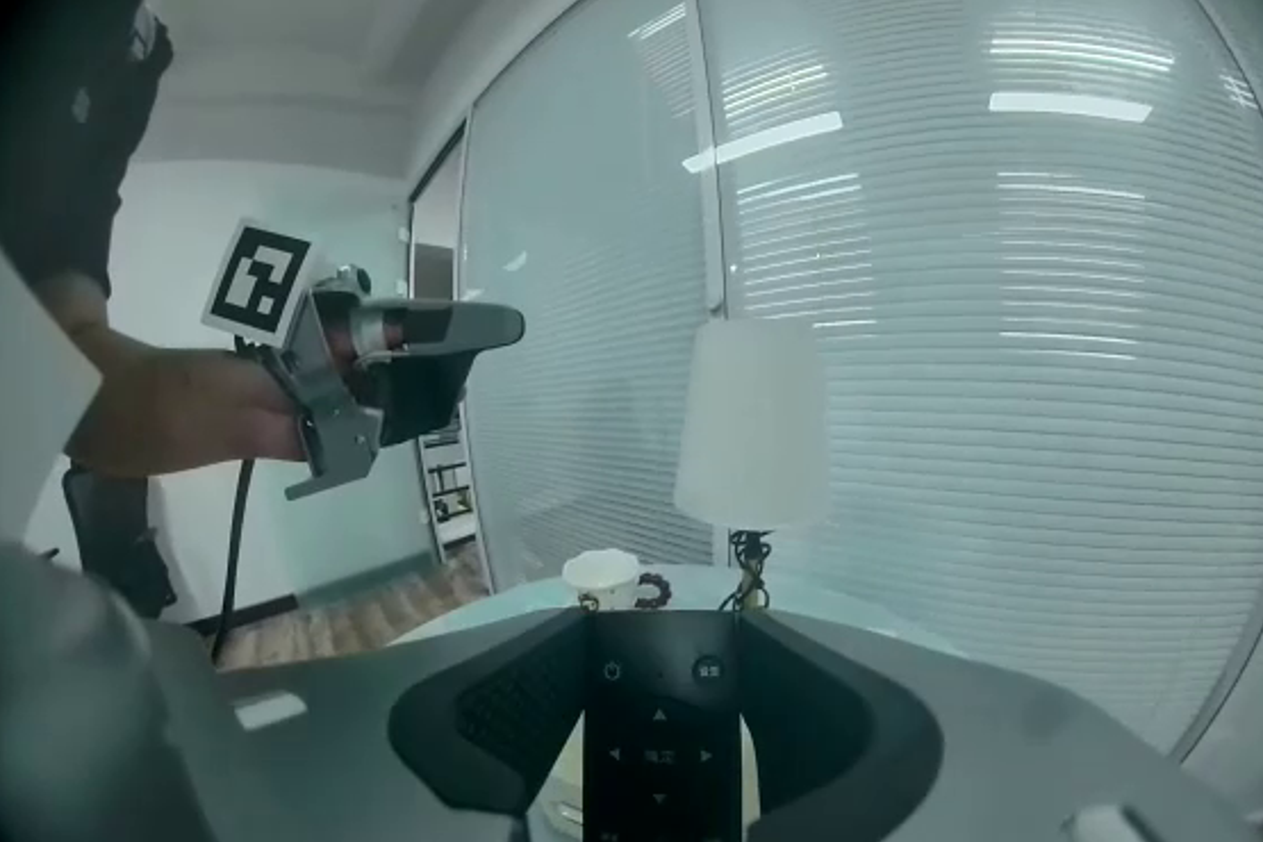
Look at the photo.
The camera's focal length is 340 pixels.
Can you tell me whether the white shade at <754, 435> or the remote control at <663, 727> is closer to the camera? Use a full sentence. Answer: Of the two, the white shade at <754, 435> and the remote control at <663, 727>, the one nearest the camera is the remote control.
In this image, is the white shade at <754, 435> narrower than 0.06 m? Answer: No
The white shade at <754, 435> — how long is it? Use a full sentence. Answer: The length of the white shade at <754, 435> is about 0.167 m.
